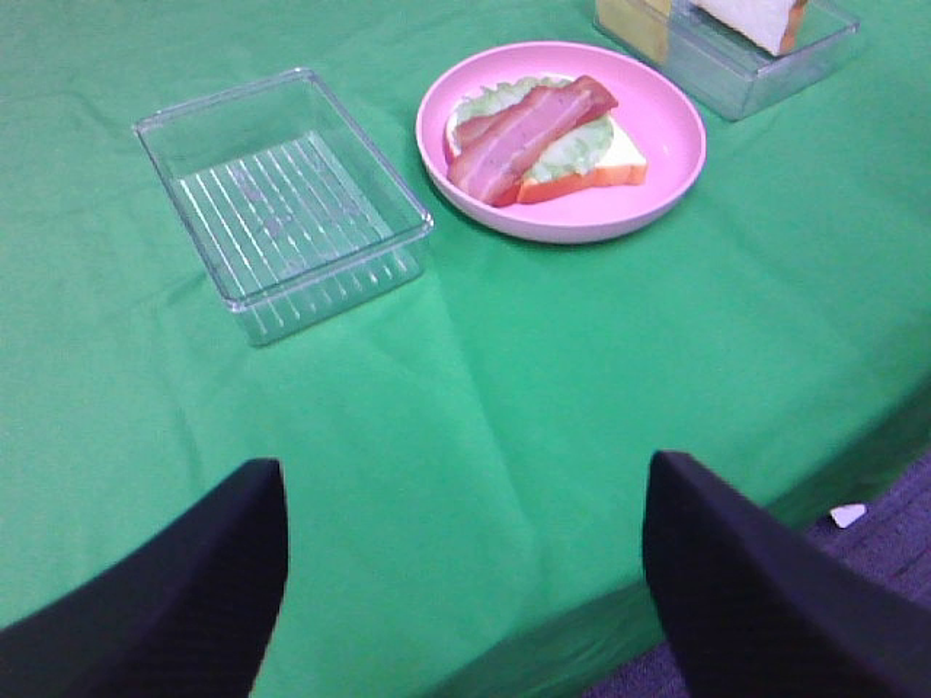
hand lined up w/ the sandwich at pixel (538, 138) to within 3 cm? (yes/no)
no

